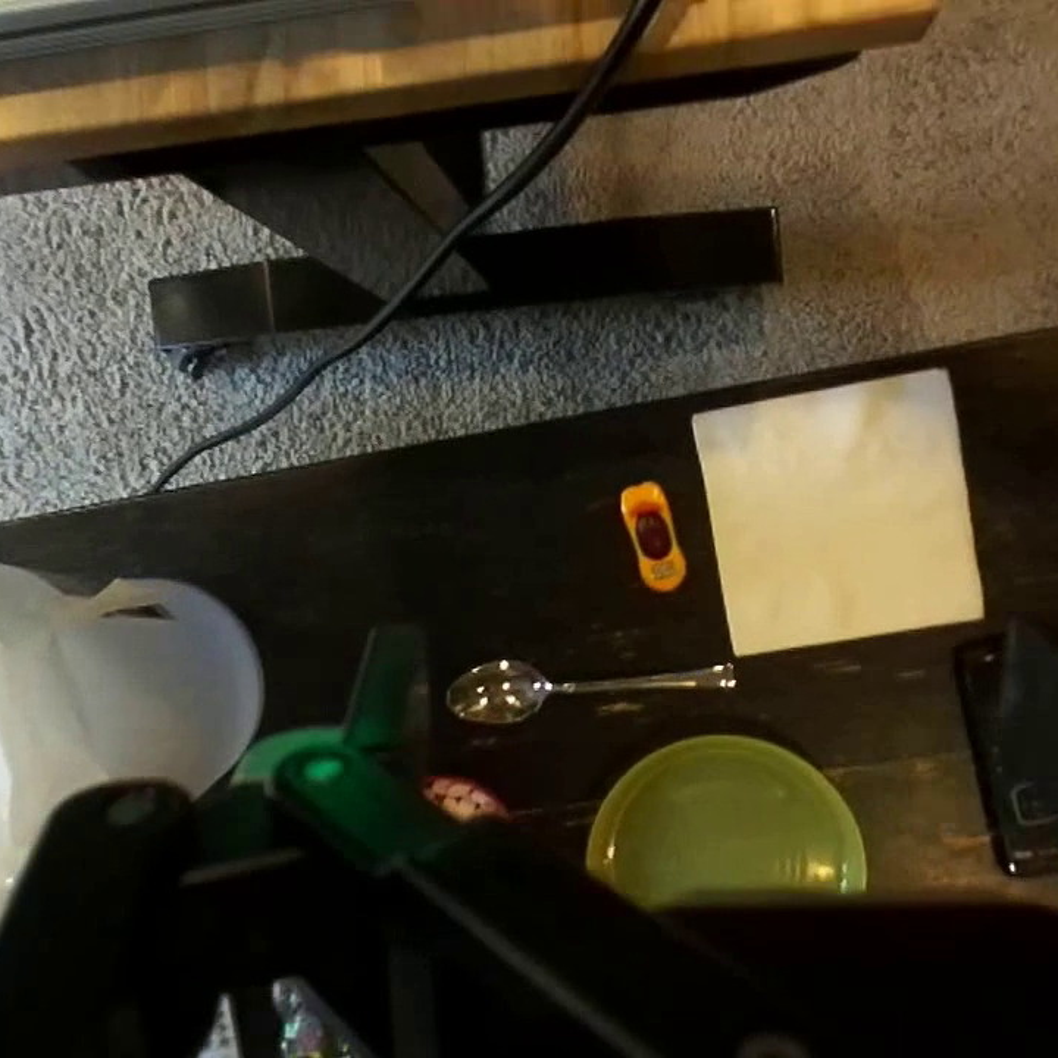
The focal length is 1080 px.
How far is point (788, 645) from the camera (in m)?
0.73
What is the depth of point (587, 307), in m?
1.16
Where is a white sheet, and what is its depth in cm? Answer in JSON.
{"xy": [842, 510], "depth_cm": 71.6}
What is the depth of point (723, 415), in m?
0.72
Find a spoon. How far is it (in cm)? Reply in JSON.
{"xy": [501, 689], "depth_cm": 75.5}
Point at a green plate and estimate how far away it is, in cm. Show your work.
Position in the image: (729, 814)
Opposite edges: (591, 827), (849, 809)
Apparent span = sqrt((849 - 591)^2 + (827 - 809)^2) = 259 px
Actual span: about 17.3 cm
Depth = focal length * actual span / apparent span = 1080 * 17.3 / 259 = 72.1 cm
